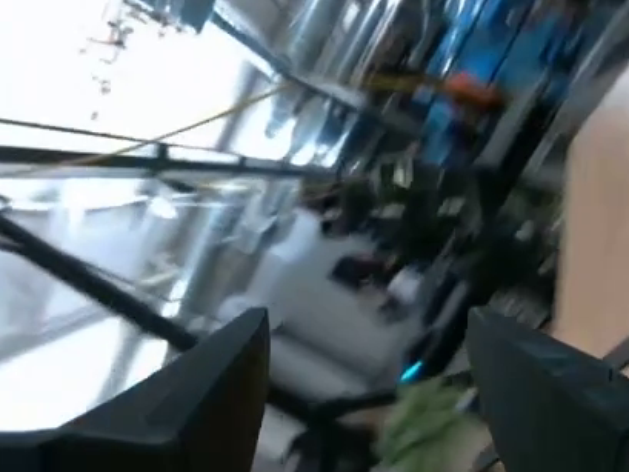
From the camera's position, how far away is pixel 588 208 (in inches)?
14.37

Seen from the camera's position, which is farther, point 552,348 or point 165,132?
point 165,132

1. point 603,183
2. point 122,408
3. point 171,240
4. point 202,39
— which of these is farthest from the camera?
point 171,240

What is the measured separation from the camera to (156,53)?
2.826 meters

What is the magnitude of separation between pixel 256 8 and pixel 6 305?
2.456 meters

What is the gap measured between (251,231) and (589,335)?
380.4 centimetres

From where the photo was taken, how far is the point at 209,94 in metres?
3.264

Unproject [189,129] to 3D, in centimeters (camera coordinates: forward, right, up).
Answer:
(325.8, -80.2, 68.6)

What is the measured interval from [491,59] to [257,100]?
1.695 meters

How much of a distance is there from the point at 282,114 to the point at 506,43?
66.64 inches

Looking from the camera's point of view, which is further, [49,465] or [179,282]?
[179,282]

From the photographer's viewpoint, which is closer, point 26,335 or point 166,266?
point 26,335

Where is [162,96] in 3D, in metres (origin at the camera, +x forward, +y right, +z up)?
(2.976, -0.896, 0.826)

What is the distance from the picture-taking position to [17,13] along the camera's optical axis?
7.055ft

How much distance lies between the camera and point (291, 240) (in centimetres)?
437.6

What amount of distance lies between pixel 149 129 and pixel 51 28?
2.629ft

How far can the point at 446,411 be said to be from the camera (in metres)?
0.648

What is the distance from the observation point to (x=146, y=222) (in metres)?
3.399

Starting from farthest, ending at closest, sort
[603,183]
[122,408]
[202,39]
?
[202,39]
[603,183]
[122,408]

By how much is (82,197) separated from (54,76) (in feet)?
2.501

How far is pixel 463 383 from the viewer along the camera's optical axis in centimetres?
72.2

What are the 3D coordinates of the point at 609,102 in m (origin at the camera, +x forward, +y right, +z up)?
(0.461, 0.279, 0.126)

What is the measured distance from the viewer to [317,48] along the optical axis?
144.07 inches
